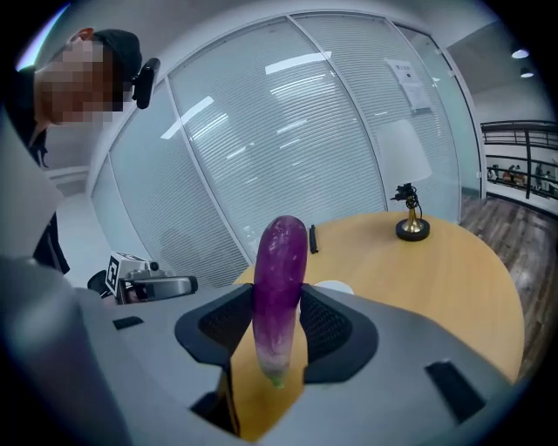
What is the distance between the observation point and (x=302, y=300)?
10.1cm

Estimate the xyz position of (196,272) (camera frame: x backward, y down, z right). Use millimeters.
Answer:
(-1067, 484, -767)

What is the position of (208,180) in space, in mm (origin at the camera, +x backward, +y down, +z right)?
(-807, -269, -472)

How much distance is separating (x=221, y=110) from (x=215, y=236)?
2.910ft

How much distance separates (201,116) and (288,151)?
2.116ft

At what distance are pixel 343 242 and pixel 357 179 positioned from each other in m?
0.47

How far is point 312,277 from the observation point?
43.5 centimetres

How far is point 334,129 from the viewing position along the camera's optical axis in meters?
0.67

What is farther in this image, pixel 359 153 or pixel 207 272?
pixel 207 272

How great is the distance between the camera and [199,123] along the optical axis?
688mm

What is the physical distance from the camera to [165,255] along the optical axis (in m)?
1.04

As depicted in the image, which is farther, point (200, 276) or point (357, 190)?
point (200, 276)

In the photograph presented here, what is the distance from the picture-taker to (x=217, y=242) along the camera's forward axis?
3.137 feet

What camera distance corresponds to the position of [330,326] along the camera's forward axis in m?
0.07

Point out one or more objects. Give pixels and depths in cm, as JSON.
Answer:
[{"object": "eggplant", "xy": [282, 287], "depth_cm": 10.0}]

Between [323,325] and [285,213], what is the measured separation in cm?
77.8

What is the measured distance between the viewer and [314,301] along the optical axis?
0.278 ft

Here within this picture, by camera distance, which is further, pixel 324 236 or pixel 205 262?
pixel 205 262
